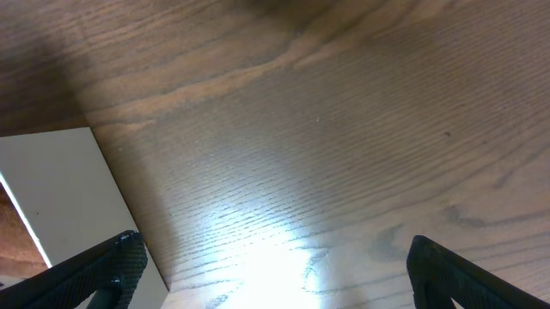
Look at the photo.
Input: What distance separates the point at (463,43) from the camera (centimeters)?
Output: 25.1 centimeters.
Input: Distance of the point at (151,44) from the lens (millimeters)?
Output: 249 millimeters.
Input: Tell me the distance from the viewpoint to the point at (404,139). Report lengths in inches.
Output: 10.4 inches.
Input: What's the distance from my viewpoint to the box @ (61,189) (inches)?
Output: 7.9 inches.
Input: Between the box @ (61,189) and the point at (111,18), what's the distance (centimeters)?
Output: 15.3 centimeters.
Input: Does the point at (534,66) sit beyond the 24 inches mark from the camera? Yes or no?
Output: No.
